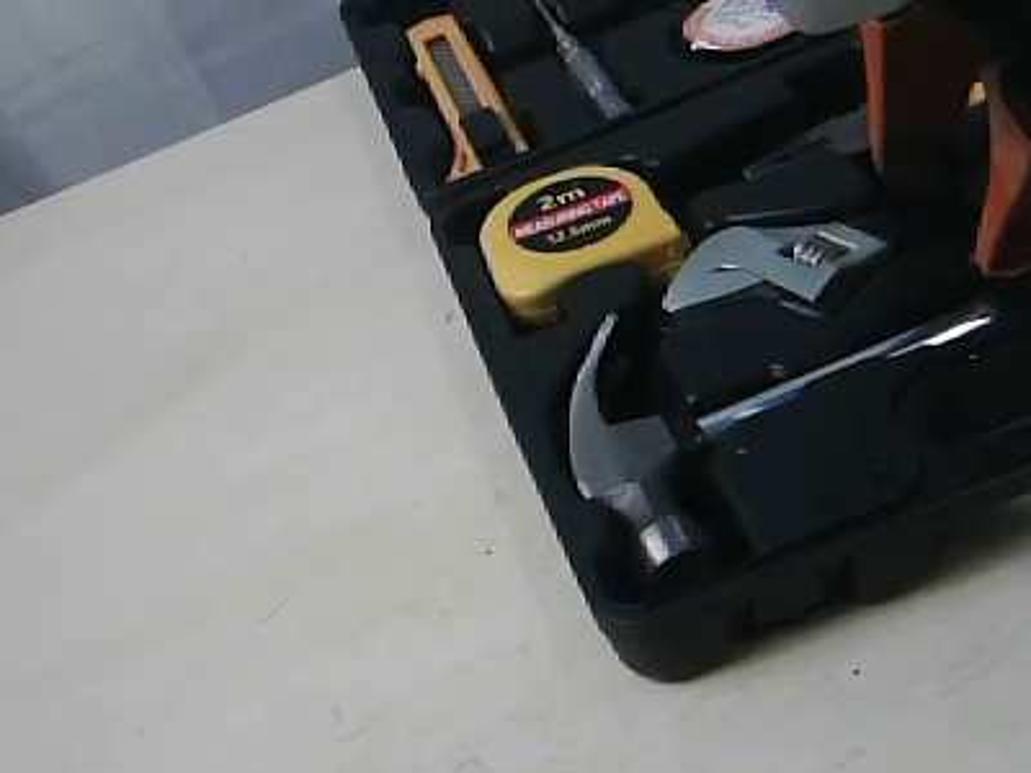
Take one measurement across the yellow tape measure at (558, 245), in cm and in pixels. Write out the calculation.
Actual size ≈ 5.6 cm
Endpoints: (491, 269), (661, 209)
Apparent size = sqrt((661 - 491)^2 + (269 - 209)^2) = 180 px
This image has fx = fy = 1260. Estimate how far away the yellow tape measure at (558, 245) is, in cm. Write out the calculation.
Distance from the camera = focal length * actual size / apparent size = 1260 * 5.6 / 180 = 39.2 cm
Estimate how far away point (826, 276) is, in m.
0.347
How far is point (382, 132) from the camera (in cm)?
56.4
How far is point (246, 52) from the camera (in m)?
0.675
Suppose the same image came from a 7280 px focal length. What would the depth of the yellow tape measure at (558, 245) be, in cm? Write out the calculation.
Distance from the camera = focal length * actual size / apparent size = 7280 * 5.6 / 180 = 226.5 cm
